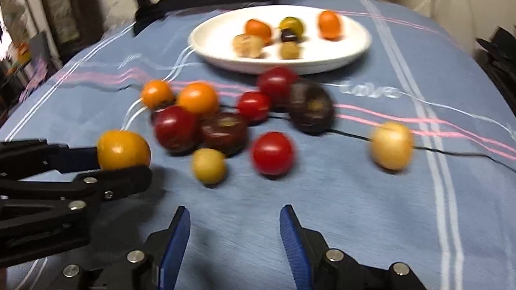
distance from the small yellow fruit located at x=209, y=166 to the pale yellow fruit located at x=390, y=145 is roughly 13.2 cm
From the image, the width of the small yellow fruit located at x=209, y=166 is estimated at 2.5 cm.
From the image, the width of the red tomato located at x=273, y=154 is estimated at 3.2 cm.
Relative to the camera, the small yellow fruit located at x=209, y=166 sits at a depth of 16.2 cm.
